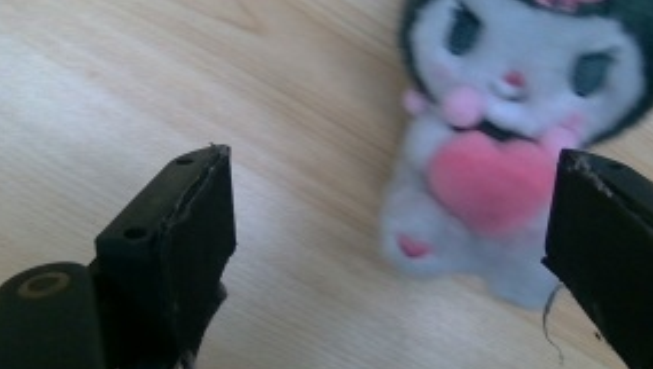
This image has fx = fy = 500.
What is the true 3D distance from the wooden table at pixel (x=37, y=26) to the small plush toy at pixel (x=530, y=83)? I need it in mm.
149
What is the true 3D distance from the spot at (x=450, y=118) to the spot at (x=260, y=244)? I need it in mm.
82
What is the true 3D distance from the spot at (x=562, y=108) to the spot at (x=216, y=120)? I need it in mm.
104
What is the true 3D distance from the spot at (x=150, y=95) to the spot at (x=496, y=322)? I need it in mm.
141
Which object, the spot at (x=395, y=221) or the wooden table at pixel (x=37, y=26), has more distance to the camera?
wooden table at pixel (x=37, y=26)
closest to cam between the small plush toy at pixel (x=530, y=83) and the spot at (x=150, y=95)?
small plush toy at pixel (x=530, y=83)
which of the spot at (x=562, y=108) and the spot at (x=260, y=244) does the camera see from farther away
spot at (x=260, y=244)
